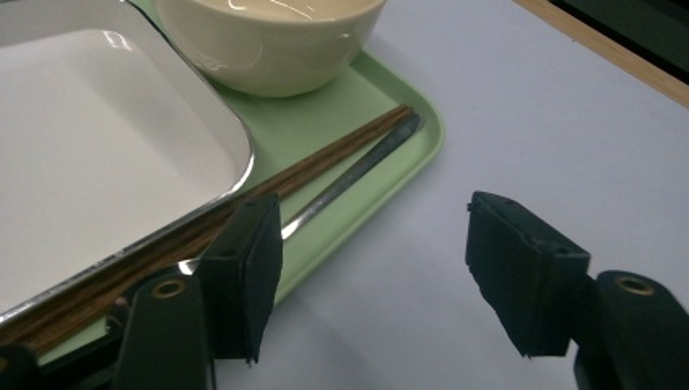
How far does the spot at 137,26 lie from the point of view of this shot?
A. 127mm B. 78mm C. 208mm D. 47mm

C

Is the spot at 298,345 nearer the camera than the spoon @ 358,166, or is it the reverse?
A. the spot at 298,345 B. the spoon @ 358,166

A

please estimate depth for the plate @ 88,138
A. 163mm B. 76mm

A

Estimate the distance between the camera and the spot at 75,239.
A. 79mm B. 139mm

B

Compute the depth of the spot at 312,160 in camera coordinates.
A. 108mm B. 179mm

B

